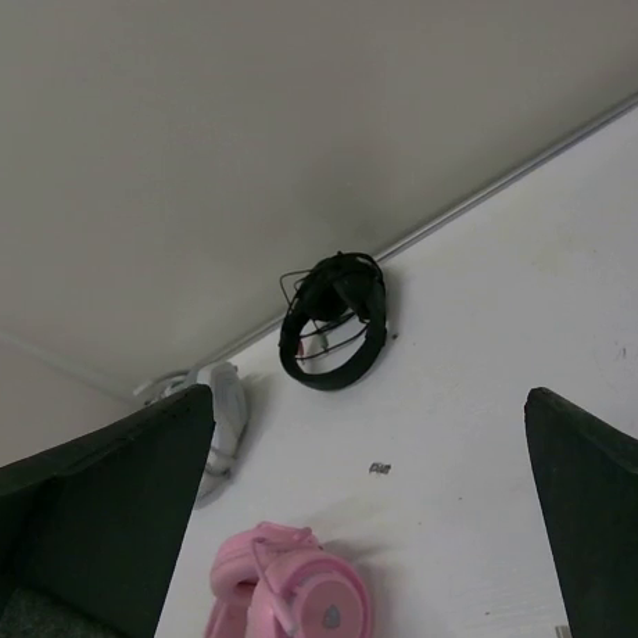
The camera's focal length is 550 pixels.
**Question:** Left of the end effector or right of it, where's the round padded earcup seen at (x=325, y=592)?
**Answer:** Left for the round padded earcup seen at (x=325, y=592).

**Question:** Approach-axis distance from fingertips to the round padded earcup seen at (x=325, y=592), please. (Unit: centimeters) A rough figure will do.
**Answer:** About 4 centimeters, forward only.

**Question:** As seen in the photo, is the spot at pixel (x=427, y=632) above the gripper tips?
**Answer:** No.

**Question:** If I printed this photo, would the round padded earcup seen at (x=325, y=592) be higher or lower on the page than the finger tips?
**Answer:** In the photo, the round padded earcup seen at (x=325, y=592) appears lower than the finger tips.

